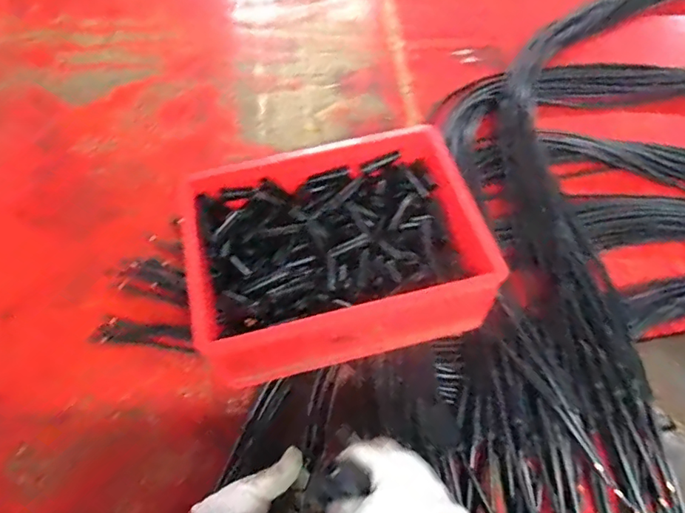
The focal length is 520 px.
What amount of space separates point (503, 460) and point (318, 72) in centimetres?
82.4

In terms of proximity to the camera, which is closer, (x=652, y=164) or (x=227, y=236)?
(x=227, y=236)

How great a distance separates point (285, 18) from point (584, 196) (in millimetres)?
760

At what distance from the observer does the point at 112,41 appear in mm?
1088

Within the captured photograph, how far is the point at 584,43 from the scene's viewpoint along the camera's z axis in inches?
47.66

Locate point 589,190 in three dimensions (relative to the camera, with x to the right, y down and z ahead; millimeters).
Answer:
(487, -131, 1031)

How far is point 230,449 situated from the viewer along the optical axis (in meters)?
0.770

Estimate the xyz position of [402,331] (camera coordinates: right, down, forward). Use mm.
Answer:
(86, 109, 757)

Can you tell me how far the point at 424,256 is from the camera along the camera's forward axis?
736 mm

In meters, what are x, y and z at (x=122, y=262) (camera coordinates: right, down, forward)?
(-0.364, 0.010, 0.864)

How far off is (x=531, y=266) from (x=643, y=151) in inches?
16.25

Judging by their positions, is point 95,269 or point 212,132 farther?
point 212,132

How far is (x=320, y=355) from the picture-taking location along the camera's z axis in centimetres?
74.6

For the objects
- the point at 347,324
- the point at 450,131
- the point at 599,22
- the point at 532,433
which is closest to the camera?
the point at 347,324

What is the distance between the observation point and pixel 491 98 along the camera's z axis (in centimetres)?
104.7

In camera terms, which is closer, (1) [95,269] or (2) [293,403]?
(2) [293,403]

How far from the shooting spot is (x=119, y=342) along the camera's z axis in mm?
828

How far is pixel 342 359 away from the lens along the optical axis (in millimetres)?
765

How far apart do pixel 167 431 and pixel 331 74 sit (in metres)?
0.766

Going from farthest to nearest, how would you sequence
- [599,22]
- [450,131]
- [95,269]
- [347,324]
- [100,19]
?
[599,22]
[100,19]
[450,131]
[95,269]
[347,324]

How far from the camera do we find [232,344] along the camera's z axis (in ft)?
2.124

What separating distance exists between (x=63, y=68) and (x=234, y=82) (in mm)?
332

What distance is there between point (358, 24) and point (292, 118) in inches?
12.64
